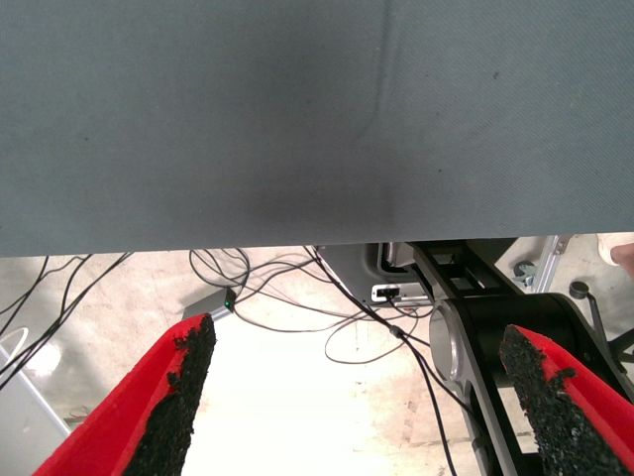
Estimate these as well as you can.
Determine whether the spot at pixel 523,92 is located at a distance greater than 70 millimeters from the camera.
Yep
Answer this for the image: the spot at pixel 140,33 closer to the camera than the spot at pixel 378,384?
Yep
Please determine whether the spot at pixel 347,231 is closer to the camera than the spot at pixel 564,17.
Nope
how far away is the spot at pixel 431,60 from the camera in this shot
A rough figure will do.
155 millimeters
Camera-to-spot at pixel 618,309 range? A rough figure will do.
1569 millimeters
